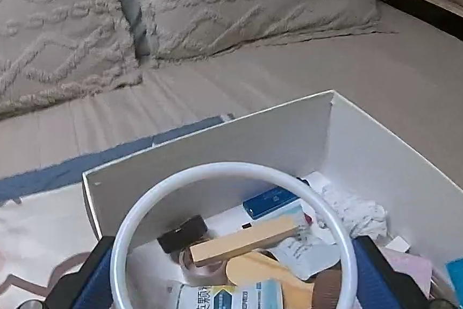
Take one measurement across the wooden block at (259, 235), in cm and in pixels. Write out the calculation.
Actual span ≈ 9.7 cm
Opposite edges: (193, 258), (297, 223)
Span in the image = sqrt((297 - 193)^2 + (258 - 223)^2) = 110 px
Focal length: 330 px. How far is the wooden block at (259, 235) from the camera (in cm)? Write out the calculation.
Depth = focal length * actual span / span in the image = 330 * 9.7 / 110 = 29.1 cm
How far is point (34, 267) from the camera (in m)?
0.28
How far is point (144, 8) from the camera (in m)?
0.59
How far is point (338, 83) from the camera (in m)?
0.59
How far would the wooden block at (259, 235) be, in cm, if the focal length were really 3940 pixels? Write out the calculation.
Depth = focal length * actual span / span in the image = 3940 * 9.7 / 110 = 347.4 cm
